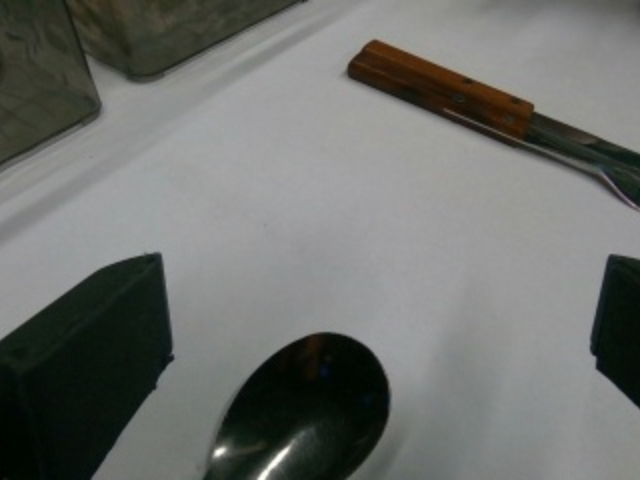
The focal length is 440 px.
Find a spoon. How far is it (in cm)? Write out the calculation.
Pixel: (305, 411)
Edges: (231, 406), (389, 406)
Apparent size = 389 - 231 = 158 px
Physical size ≈ 4.1 cm
Depth = focal length · physical size / apparent size = 440 · 4.1 / 158 = 11.4 cm
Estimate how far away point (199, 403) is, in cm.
12.3
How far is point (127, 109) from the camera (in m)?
0.200
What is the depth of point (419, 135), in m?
0.214
